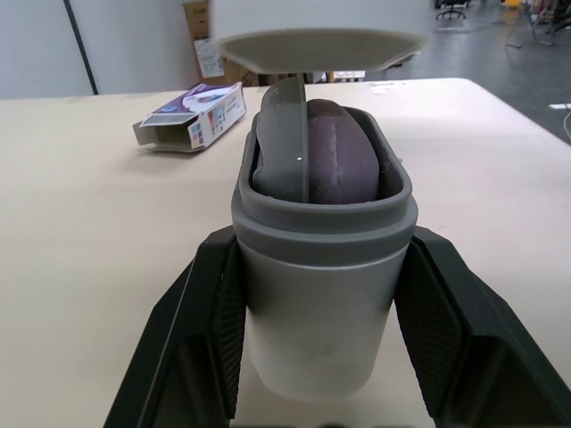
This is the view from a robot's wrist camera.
Let me know the depth of the point at 376,334.
=> 0.090 metres
Taking 0.04 metres as the threshold, is the case @ 316,349 beyond it from the camera?
=> yes
Relative to the camera, is the point at 119,184 nearer than the point at 257,293?
=> no
What depth would a depth sensor at the camera report for the soap @ 338,164?
=> 0.073 metres
Is the point at 384,175 more than 0.05 metres from where the picture was taken?
=> yes
how far away is the point at 337,183 from the camera in this shot
=> 0.073 metres
Measure how far the soap @ 338,164 and the case @ 316,349 are from each other.
=> 0.045 metres
Camera distance of the point at 348,58?
=> 0.078 metres
